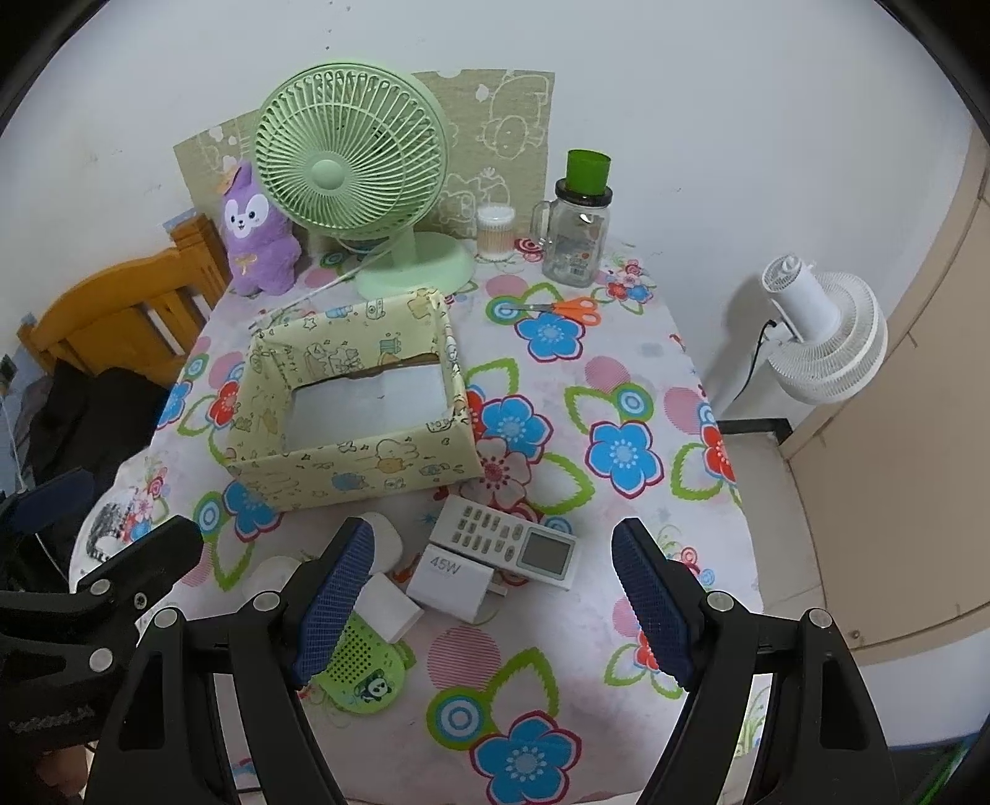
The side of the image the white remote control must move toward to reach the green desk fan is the left.
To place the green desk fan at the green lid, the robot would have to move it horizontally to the right in the image.
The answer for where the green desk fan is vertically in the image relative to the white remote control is up.
